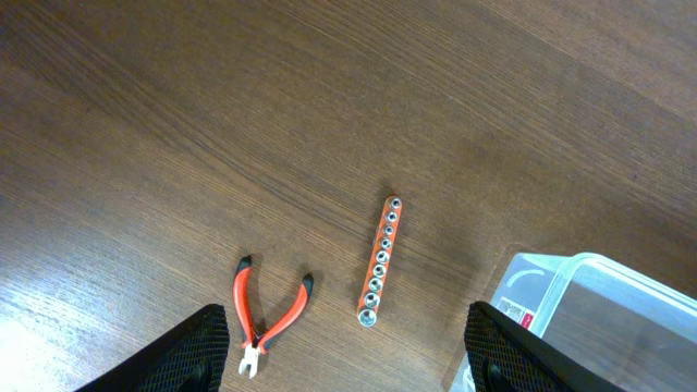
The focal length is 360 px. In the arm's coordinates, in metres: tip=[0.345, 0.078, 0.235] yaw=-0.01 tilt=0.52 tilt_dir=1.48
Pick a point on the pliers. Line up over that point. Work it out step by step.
Pliers: at (257, 342)
Where the gripper would land: (336, 246)
Error right in the image ~ -0.072 m
Error up in the image ~ -0.088 m
Image right, in the arm's axes = (cos(yaw), sin(yaw)) = (cos(-0.01), sin(-0.01)) = (1.000, -0.010)
Image up, in the arm's axes = (-sin(yaw), cos(yaw)) = (0.010, 1.000)
Move = error right * image right + error up * image up = -0.072 * (1.000, -0.010) + (-0.088) * (0.010, 1.000) = (-0.073, -0.087) m
New position = tip + move = (0.345, 0.078) + (-0.073, -0.087) = (0.272, -0.009) m
Distance to move = sqrt((-0.073)**2 + (-0.087)**2) = 0.114 m
Lined up before moving (within 0.02 m)? 0.114 >= 0.02, so no
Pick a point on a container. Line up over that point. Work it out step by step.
Container: at (608, 316)
Where the gripper would land: (336, 246)
Error right in the image ~ 0.274 m
Error up in the image ~ -0.070 m
Image right, in the arm's axes = (cos(yaw), sin(yaw)) = (cos(-0.01), sin(-0.01)) = (1.000, -0.010)
Image up, in the arm's axes = (-sin(yaw), cos(yaw)) = (0.010, 1.000)
Move = error right * image right + error up * image up = 0.274 * (1.000, -0.010) + (-0.070) * (0.010, 1.000) = (0.273, -0.073) m
New position = tip + move = (0.345, 0.078) + (0.273, -0.073) = (0.618, 0.005) m
Distance to move = sqrt(0.273**2 + (-0.073)**2) = 0.283 m
Lined up before moving (within 0.02 m)? 0.283 >= 0.02, so no
